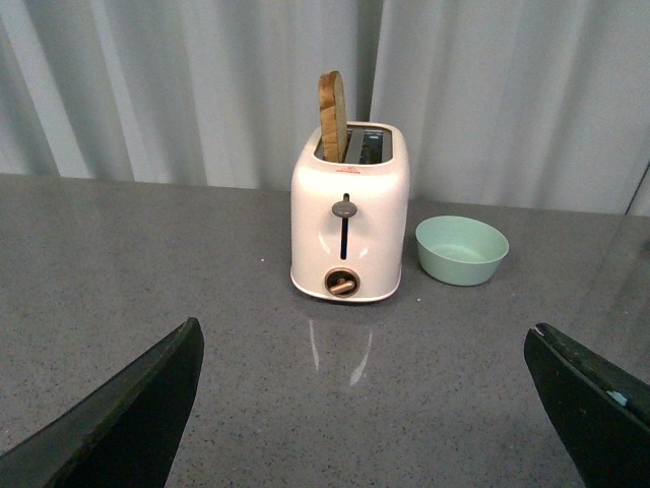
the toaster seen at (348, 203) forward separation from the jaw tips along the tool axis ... 28.4 cm
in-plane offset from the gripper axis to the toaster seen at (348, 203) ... right: 1.5 cm, then down: 8.8 cm
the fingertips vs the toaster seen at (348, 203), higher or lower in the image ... lower
